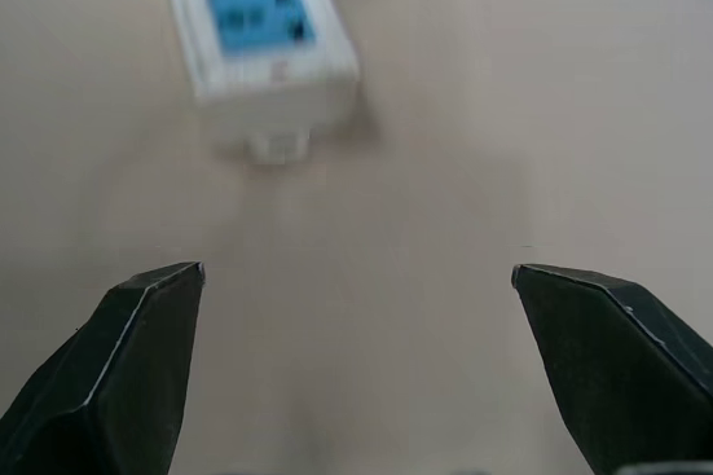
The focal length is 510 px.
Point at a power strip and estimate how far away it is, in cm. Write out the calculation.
Location: (269, 52)
Endpoints: (184, 47), (335, 10)
Span in pixels = sqrt((335 - 184)^2 + (47 - 10)^2) = 155 px
Real span: about 5.5 cm
Distance = focal length * real span / span in pixels = 510 * 5.5 / 155 = 18.1 cm
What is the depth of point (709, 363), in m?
0.063
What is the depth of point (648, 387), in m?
0.067
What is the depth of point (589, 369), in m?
0.079
